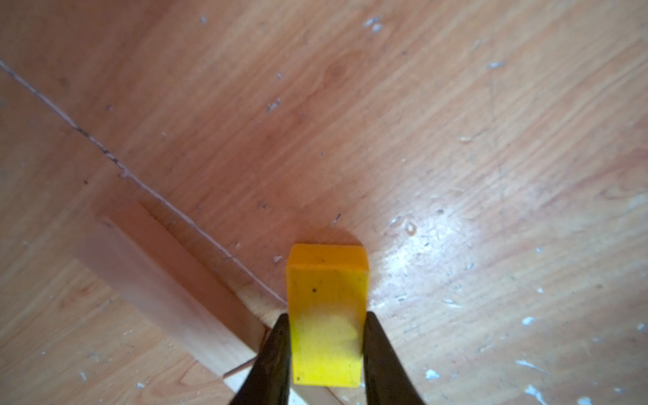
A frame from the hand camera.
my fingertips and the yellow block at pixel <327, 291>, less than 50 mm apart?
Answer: yep
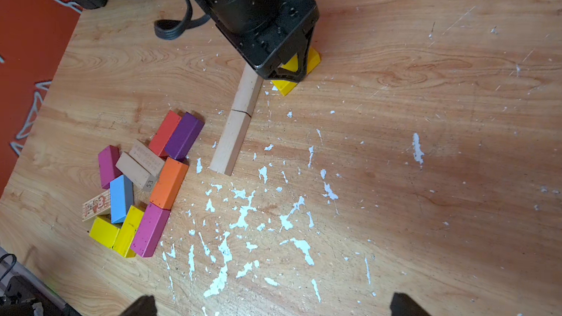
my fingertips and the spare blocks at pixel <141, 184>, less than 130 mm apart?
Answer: nope
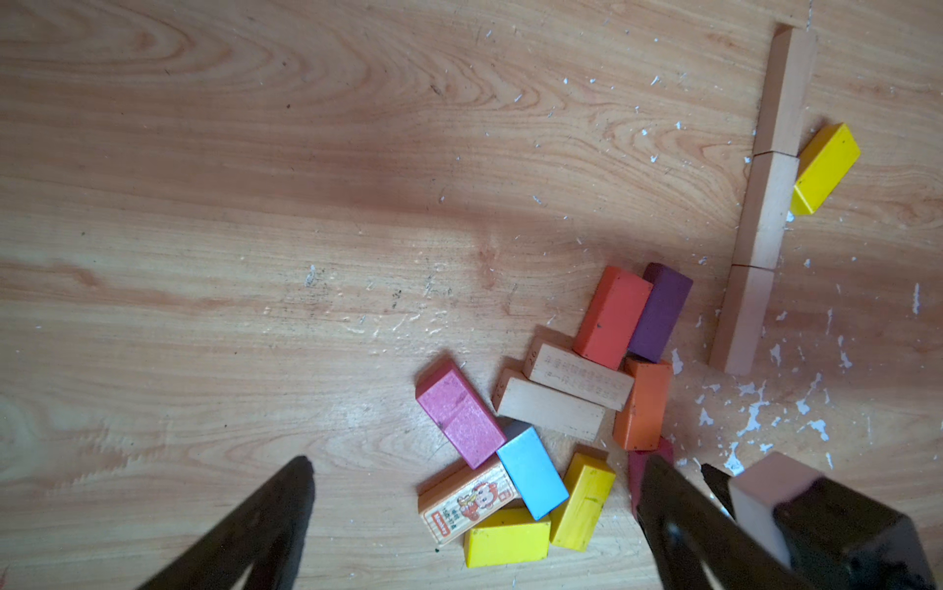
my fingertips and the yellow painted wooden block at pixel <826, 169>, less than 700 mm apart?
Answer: yep
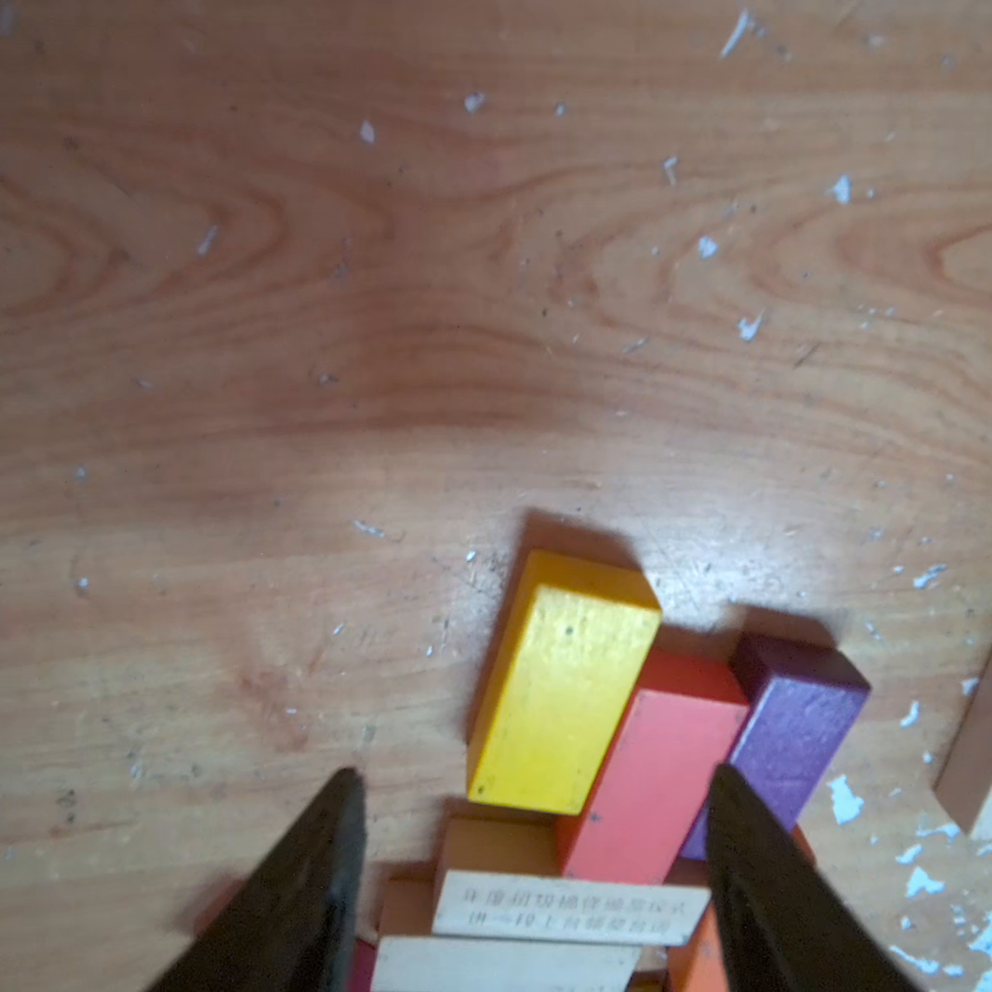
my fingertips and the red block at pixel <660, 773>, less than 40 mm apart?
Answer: nope
